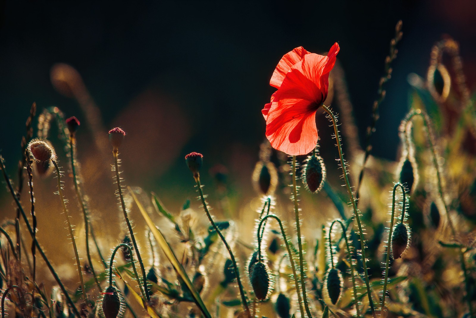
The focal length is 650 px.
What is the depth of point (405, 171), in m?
0.399
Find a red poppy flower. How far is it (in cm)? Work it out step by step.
Pixel: (297, 99)
Endpoints: (283, 151), (310, 52)
Size in the image = sqrt((310 - 283)**2 + (151 - 52)**2) = 103 px
True size ~ 5.6 cm
Distance = focal length * true size / size in the image = 650 * 5.6 / 103 = 35.3 cm
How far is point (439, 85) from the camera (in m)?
0.468
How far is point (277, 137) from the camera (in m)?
0.366
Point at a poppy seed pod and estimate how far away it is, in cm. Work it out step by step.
Pixel: (260, 280)
Endpoints: (258, 260), (261, 300)
Size in the image = sqrt((261 - 258)**2 + (300 - 260)**2) = 40 px
True size ~ 2.1 cm
Distance = focal length * true size / size in the image = 650 * 2.1 / 40 = 34.1 cm
